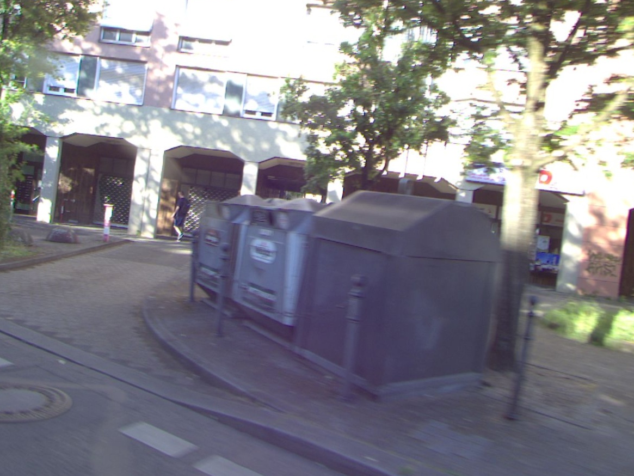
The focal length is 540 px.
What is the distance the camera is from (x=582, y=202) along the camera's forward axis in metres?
19.6

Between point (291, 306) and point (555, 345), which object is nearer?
point (291, 306)

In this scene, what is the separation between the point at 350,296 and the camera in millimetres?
5052

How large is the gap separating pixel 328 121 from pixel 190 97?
8.19 m

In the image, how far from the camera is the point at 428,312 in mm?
5024

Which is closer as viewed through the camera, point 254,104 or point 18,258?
point 18,258

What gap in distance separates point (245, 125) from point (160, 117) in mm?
3183

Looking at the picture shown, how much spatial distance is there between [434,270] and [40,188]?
878 inches

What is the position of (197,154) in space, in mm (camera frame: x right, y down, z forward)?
(-4881, -3275, 21413)

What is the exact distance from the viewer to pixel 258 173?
21.9 meters

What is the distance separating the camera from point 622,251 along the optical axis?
64.0 feet

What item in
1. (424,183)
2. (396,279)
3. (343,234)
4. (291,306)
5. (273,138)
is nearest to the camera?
(396,279)

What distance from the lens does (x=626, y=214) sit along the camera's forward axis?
19508mm

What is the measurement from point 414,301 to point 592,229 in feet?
55.8

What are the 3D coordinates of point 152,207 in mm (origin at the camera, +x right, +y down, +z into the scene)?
(-6114, -1098, 19460)

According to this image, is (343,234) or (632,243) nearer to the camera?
(343,234)

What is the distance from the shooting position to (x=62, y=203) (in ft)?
71.9

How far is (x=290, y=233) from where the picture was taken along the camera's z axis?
19.3 feet

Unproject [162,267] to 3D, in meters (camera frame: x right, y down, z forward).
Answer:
(-3.68, 0.66, 12.53)

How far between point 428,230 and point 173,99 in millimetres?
16679

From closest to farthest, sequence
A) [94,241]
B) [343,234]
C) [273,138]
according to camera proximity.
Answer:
[343,234] < [94,241] < [273,138]

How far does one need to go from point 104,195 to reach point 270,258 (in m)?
21.1

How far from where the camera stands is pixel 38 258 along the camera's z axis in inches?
404
